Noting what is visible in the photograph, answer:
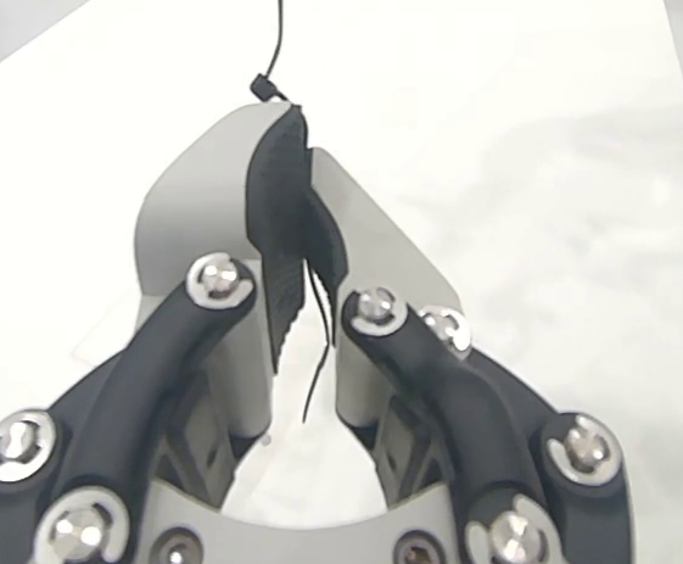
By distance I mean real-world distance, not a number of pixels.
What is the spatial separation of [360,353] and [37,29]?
6.794 feet

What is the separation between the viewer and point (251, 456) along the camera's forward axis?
11.26 inches

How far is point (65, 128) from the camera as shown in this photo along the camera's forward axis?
0.431 metres

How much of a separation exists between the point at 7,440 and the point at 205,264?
0.035 m

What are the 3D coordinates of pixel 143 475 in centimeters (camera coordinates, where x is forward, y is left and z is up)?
(7.2, 2.3, -2.3)

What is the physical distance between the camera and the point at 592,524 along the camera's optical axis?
0.241 ft

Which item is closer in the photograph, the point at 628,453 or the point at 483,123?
the point at 628,453

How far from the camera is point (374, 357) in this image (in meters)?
0.089

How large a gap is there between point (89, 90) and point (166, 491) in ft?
1.555

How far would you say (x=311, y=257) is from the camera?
114mm

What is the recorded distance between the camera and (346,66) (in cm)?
49.2

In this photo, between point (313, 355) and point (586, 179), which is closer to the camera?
point (313, 355)

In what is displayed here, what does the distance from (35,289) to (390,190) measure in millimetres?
231

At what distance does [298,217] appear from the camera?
113 millimetres

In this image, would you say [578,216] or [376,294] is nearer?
[376,294]

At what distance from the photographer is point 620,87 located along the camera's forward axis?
1.536ft

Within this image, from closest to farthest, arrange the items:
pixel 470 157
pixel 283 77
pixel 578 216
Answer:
pixel 578 216 < pixel 470 157 < pixel 283 77

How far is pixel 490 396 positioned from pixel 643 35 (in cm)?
55.7

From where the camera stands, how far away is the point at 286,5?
0.563 metres

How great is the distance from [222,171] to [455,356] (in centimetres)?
4.6

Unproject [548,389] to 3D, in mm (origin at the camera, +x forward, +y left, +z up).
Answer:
(309, -100, -51)

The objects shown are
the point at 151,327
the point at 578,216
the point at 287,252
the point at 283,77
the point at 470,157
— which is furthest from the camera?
the point at 283,77

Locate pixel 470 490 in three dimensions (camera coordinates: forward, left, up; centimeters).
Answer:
(7.1, -1.4, -2.3)
